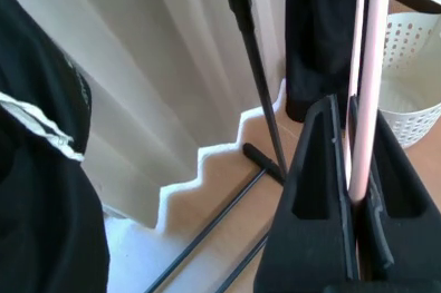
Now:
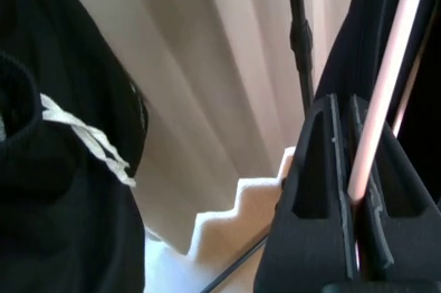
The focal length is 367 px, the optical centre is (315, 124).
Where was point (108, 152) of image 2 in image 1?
[47, 127]
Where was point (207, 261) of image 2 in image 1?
[175, 232]
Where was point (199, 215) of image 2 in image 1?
[162, 189]
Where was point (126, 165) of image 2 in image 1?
[70, 139]
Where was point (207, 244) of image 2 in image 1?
[174, 216]
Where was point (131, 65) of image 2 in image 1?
[62, 38]
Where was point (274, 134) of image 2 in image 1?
[227, 99]
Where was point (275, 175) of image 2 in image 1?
[234, 140]
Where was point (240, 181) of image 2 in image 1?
[200, 150]
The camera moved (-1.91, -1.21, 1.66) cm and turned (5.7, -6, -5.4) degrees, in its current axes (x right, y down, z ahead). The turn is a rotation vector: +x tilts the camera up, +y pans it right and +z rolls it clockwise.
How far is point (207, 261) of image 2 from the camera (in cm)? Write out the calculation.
Match in image 1: (175, 232)
Lens distortion: small
With the camera's turn undone = (175, 232) rotated by (-5.7, 6, 5.4) degrees = (203, 256)
Parallax in y = 256 - 261 = -5 px, too small to triangulate
Estimated depth ~ 116.1 cm
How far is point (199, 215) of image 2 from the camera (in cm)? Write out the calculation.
Match in image 1: (162, 189)
Lens distortion: small
With the camera's turn undone = (162, 189) rotated by (-5.7, 6, 5.4) degrees = (196, 211)
Parallax in y = 211 - 215 = -4 px, too small to triangulate
Estimated depth ~ 124.8 cm
